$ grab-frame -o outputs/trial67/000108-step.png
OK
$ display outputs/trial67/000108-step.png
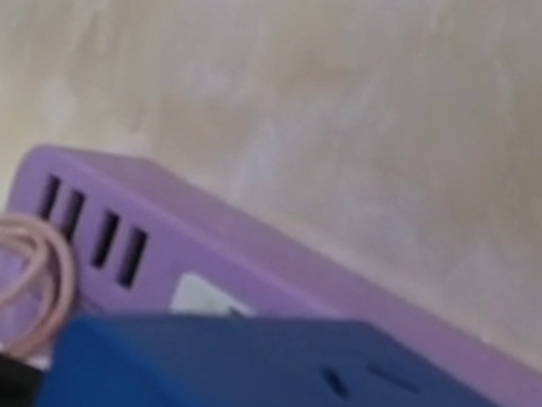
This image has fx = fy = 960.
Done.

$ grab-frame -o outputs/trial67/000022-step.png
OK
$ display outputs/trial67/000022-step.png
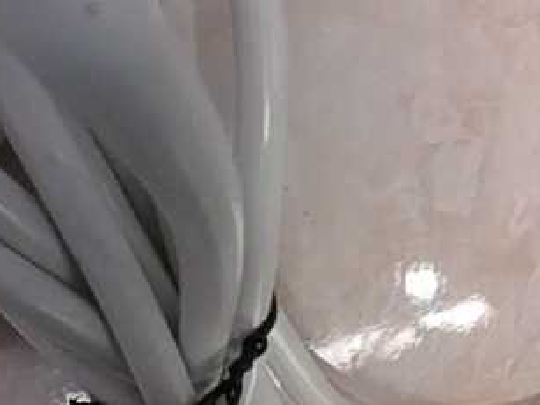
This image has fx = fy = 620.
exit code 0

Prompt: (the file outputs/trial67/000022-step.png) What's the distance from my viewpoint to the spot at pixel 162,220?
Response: Approximately 9.6 cm

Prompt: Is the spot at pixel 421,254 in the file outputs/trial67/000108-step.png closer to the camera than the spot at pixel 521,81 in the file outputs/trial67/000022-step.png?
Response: Nope

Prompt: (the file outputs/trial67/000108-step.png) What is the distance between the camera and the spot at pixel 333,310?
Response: Approximately 16.4 cm

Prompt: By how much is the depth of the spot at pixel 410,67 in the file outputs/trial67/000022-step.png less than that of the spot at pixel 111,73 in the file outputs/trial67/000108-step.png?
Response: 13.2 cm

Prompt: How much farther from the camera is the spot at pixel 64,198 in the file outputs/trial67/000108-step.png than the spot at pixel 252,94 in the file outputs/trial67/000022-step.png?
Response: 10.2 cm

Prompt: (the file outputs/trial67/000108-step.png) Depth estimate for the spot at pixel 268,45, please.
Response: Approximately 21.5 cm

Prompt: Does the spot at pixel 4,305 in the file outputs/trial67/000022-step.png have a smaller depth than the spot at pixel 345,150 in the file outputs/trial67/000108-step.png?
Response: Yep

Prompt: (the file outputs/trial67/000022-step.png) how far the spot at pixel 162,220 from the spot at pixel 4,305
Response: Approximately 2.9 cm

